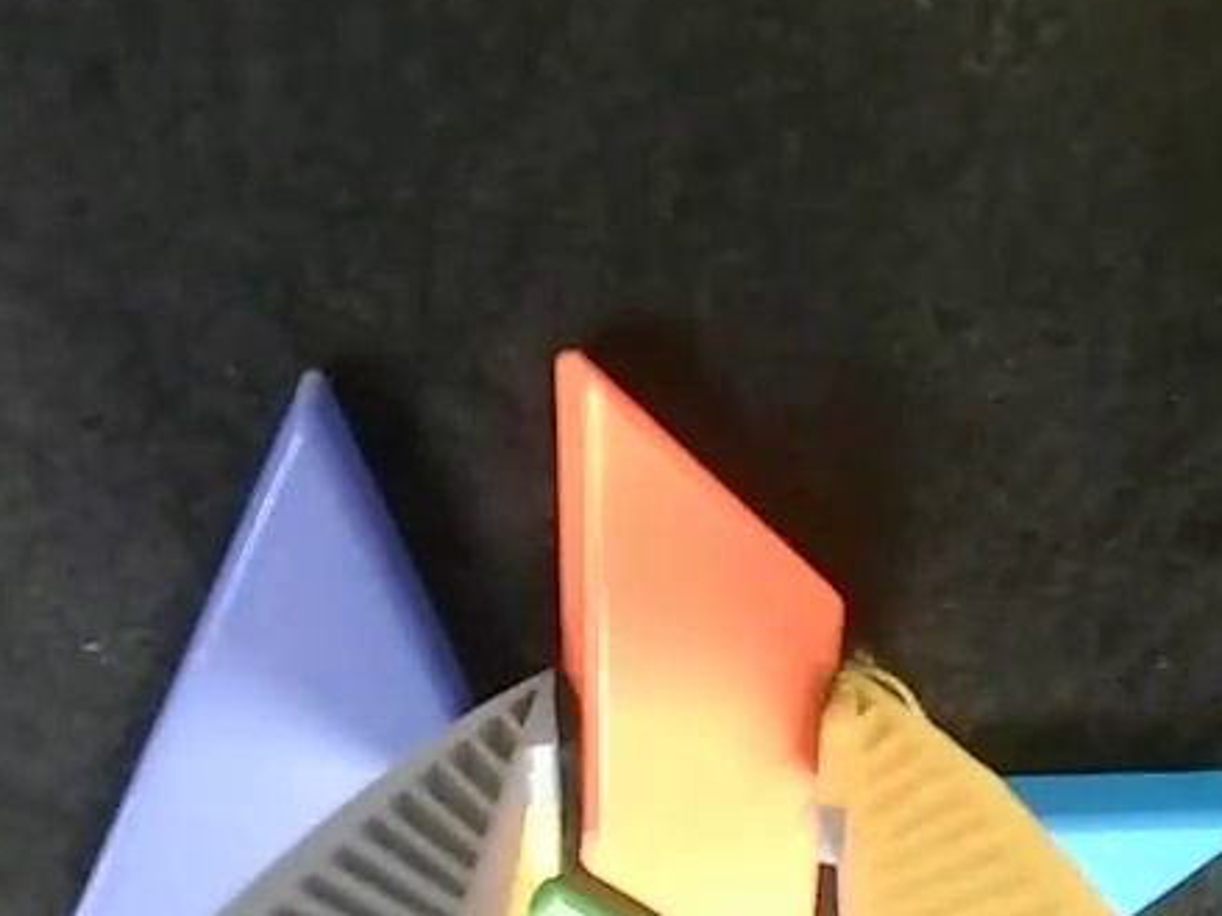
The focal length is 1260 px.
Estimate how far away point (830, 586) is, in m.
0.12
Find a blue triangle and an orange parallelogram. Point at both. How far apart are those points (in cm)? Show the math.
Blue triangle: pixel (318, 675), depth: about 11.2 cm
Orange parallelogram: pixel (702, 633), depth: about 11.2 cm
Offset in the image plane: about 3.4 cm
Depth offset = 11.2 - 11.2 = 0.0 cm
Distance = sqrt(offset in the image plane^2 + depth offset^2) = sqrt(3.4^2 + 0.0^2) = 3.4 cm
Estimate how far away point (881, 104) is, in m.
0.10
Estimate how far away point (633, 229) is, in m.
0.10
